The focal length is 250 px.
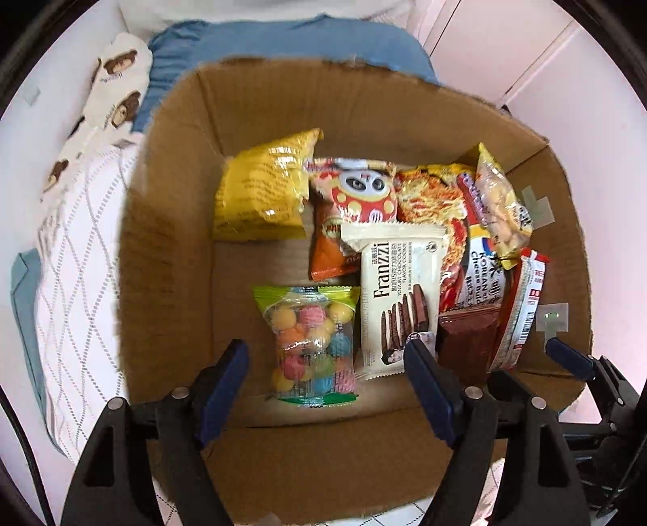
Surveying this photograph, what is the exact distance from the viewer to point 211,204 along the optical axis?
169 millimetres

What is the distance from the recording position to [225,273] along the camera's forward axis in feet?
0.593

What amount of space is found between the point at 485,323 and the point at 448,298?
0.045 metres

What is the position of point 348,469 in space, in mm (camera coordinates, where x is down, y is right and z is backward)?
(116, 13, -116)

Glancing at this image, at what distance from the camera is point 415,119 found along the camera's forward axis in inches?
6.20

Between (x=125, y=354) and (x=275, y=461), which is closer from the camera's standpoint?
(x=125, y=354)

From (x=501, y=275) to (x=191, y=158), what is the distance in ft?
0.859

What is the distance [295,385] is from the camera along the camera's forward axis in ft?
0.519

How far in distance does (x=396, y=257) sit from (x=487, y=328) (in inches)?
4.25

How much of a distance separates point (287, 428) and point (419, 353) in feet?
0.435

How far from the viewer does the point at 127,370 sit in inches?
2.96

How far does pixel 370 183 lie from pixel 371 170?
0.016 m

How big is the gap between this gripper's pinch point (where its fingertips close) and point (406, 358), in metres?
0.043

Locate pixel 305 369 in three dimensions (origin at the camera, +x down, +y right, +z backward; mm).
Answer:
(63, -14, -158)

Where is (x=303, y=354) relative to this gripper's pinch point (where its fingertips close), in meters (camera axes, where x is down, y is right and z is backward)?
(0.018, -0.015, -0.028)

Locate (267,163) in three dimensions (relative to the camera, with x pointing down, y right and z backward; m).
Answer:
(-0.073, -0.039, -0.148)

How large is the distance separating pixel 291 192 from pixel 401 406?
19.3cm

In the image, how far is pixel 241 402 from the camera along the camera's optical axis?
168 millimetres

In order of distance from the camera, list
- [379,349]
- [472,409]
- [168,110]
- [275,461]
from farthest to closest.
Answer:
[379,349]
[275,461]
[168,110]
[472,409]

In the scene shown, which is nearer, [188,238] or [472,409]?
[472,409]

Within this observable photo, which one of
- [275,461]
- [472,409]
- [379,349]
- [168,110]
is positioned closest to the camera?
[472,409]

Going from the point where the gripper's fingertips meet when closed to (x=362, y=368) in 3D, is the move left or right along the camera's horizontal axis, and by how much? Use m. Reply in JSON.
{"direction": "right", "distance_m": 0.026}

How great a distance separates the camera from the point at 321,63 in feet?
0.362

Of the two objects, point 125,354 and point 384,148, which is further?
point 384,148

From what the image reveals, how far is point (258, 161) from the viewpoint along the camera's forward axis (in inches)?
5.84

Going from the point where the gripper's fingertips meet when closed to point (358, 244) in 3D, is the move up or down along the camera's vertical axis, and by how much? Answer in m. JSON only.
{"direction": "up", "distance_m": 0.054}

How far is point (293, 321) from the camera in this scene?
16.3cm
